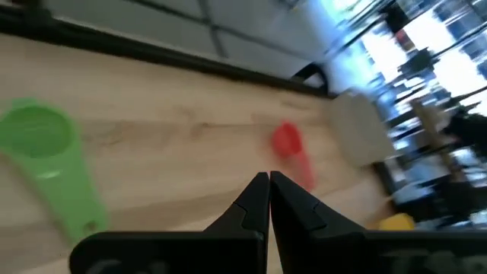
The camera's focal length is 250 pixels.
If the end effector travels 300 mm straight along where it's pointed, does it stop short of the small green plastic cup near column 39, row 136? nope
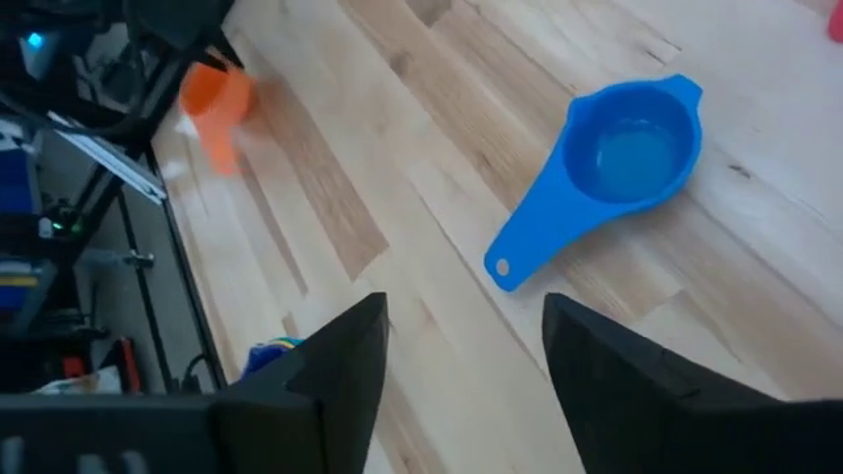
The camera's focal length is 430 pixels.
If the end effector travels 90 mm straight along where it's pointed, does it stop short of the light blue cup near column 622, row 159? yep
